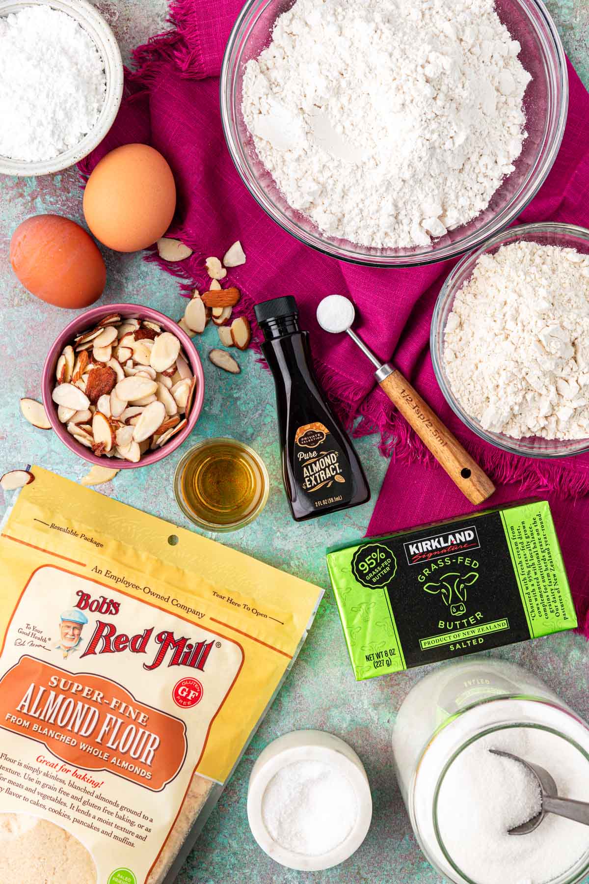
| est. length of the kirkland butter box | 4.5 inches |
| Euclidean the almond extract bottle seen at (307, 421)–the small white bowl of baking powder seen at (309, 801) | 7.6 inches |
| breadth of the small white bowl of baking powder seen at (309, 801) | 2.4 inches |
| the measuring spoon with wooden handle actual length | 5.4 inches |
